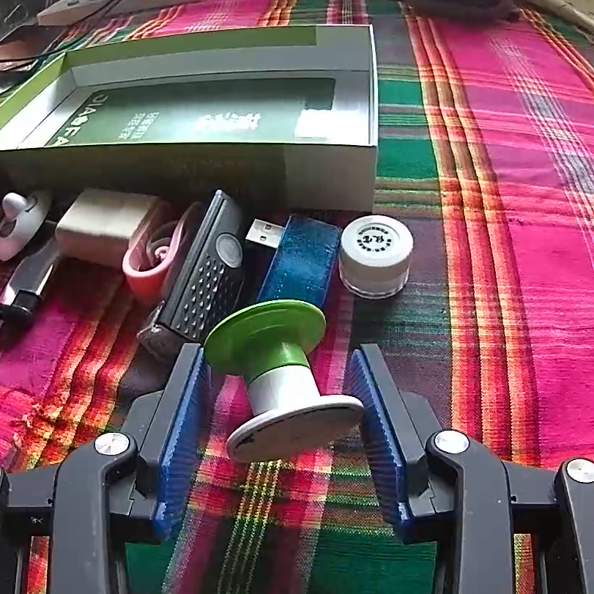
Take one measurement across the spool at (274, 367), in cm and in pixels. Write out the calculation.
Real size ≈ 3.8 cm
Edges: (253, 304), (302, 451)
Size in the image = √((302 − 253)² + (451 − 304)²) = 155 px
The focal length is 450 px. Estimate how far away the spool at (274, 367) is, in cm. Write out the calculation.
Distance = focal length × real size / size in the image = 450 × 3.8 / 155 = 11.0 cm
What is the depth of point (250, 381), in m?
0.107
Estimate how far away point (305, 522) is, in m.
0.112
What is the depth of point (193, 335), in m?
0.138
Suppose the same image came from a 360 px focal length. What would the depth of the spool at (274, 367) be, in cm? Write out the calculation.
Distance = focal length × real size / size in the image = 360 × 3.8 / 155 = 8.8 cm
